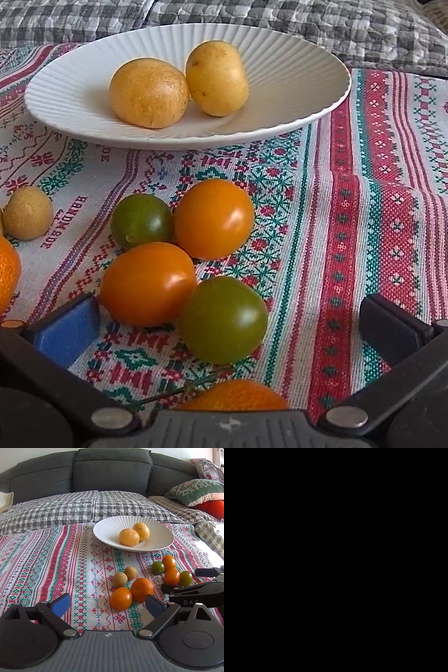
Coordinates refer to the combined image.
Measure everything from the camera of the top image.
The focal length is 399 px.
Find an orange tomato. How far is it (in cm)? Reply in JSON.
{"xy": [148, 283], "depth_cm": 13.4}
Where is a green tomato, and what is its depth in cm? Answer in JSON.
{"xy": [224, 319], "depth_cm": 12.3}
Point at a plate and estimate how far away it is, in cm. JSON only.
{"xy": [286, 71], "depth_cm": 27.7}
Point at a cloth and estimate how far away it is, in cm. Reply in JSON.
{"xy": [419, 189], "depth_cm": 19.2}
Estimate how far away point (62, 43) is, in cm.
38.1
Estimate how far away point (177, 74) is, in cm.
23.3
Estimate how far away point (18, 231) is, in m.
0.171
